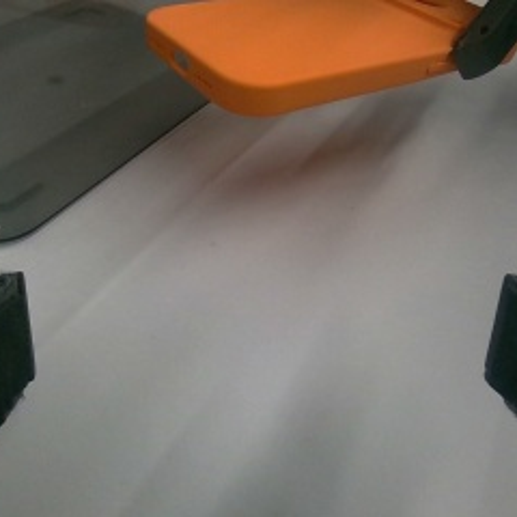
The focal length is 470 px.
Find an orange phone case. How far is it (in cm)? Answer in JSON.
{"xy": [276, 57], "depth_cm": 16.0}
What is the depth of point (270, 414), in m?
0.155
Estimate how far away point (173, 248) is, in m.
0.199
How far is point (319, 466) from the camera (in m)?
0.145
